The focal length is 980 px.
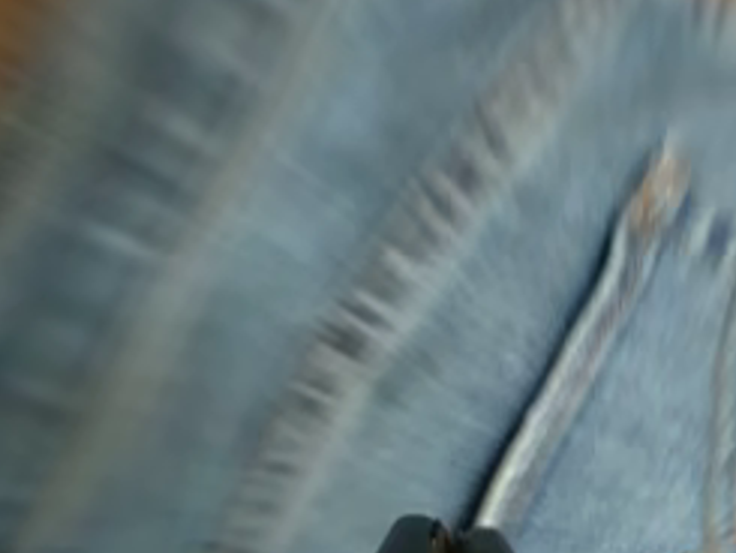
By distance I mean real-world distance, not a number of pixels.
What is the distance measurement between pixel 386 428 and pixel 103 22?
10.9cm

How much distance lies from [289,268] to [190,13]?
0.196 feet

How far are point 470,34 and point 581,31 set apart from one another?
2.7cm

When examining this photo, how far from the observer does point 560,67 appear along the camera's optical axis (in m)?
0.23

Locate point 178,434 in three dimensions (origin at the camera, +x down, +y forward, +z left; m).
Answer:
(0.034, 0.220, 0.041)

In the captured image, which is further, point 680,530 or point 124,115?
point 680,530

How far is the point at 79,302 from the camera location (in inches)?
8.46

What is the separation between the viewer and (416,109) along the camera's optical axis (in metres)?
0.22

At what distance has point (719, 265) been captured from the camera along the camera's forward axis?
0.23 metres

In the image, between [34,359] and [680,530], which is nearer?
[34,359]

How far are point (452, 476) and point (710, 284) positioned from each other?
7.8 centimetres

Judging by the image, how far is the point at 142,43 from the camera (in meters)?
0.21

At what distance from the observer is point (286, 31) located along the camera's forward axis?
0.22m

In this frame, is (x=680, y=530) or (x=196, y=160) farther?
(x=680, y=530)

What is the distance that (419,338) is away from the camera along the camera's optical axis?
0.23 meters

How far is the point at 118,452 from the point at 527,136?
11.5 centimetres

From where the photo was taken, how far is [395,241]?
22.3cm

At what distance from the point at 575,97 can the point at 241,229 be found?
0.272 feet

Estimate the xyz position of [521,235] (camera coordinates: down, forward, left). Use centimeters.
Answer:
(-1.0, 22.6, -3.6)

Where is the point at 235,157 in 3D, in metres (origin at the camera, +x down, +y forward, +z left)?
(-0.026, 0.217, 0.029)

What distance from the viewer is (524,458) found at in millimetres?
230
